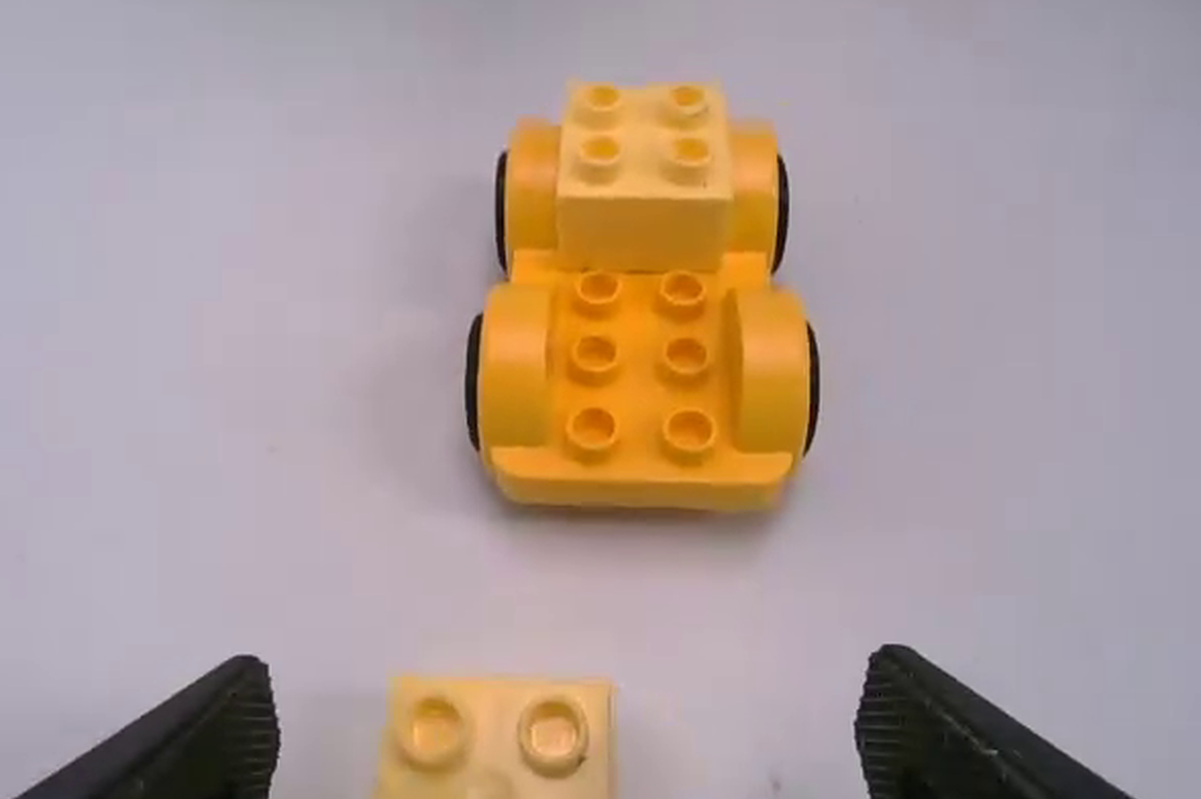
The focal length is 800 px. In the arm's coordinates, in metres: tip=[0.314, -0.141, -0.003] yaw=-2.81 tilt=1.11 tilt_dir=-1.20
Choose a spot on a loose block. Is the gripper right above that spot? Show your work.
Loose block: at (490, 797)
Going straight down, the gripper lands at: (579, 728)
Offset right in the picture ≈ -0.011 m
Offset up in the picture ≈ -0.008 m
Picture right, in the arm's axes = (cos(yaw), sin(yaw)) = (cos(-2.81), sin(-2.81)) = (-0.946, -0.326)
Picture up, in the arm's axes = (-sin(yaw), cos(yaw)) = (0.326, -0.946)
Move = offset right × picture right + offset up × picture up = -0.011 × (-0.946, -0.326) + (-0.008) × (0.326, -0.946) = (0.008, 0.011) m
Target = tip + move = (0.314, -0.141) + (0.008, 0.011) = (0.322, -0.130) m
Length of the move = √(0.008² + 0.011²) = 0.014 m
Lined up (within 0.02 m)? 0.014 < 0.02, so yes
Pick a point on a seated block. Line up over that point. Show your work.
Seated block: at (645, 217)
Going straight down, the gripper lands at: (579, 728)
Offset right in the picture ≈ 0.015 m
Offset up in the picture ≈ 0.087 m
Picture right, in the arm's axes = (cos(yaw), sin(yaw)) = (cos(-2.81), sin(-2.81)) = (-0.946, -0.326)
Picture up, in the arm's axes = (-sin(yaw), cos(yaw)) = (0.326, -0.946)
Move = offset right × picture right + offset up × picture up = 0.015 × (-0.946, -0.326) + 0.087 × (0.326, -0.946) = (0.014, -0.087) m
Target = tip + move = (0.314, -0.141) + (0.014, -0.087) = (0.328, -0.228) m
Length of the move = √(0.014² + (-0.087)²) = 0.088 m
Lined up to begin with (within 0.02 m)? 0.088 ≥ 0.02, so no
